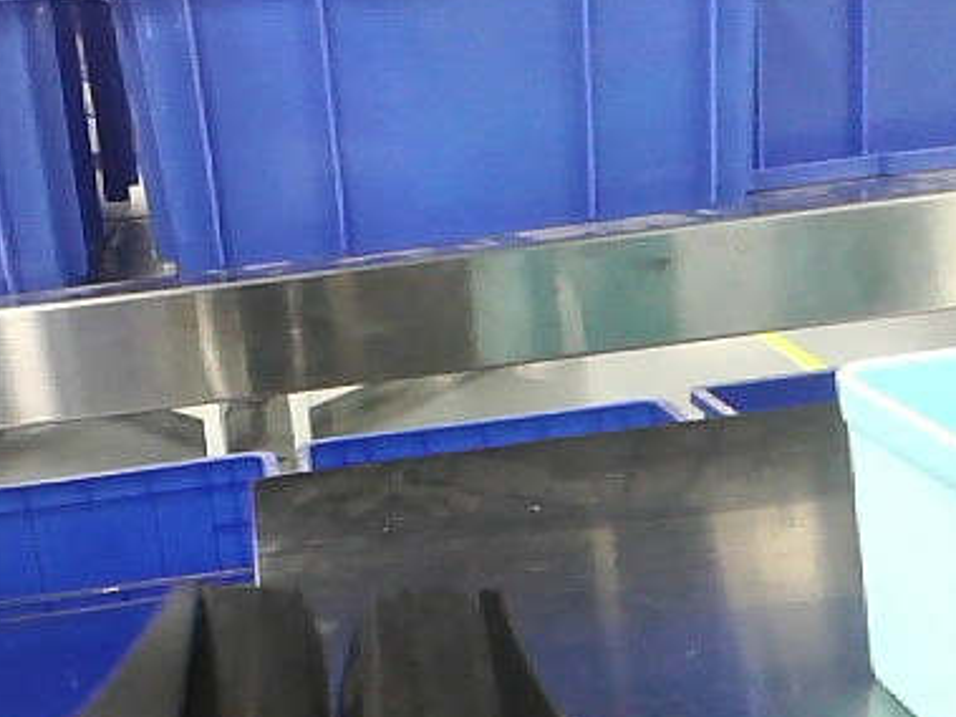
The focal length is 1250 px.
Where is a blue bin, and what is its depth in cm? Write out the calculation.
Location: (419, 84)
Edges: (135, 121), (754, 45)
Apparent span = √((754 − 135)² + (121 − 45)²) = 624 px
Physical span ≈ 32.7 cm
Distance = focal length × physical span ÷ apparent span = 1250 × 32.7 ÷ 624 = 65.5 cm
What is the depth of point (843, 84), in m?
0.773
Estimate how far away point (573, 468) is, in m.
0.615
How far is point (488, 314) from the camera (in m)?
0.620
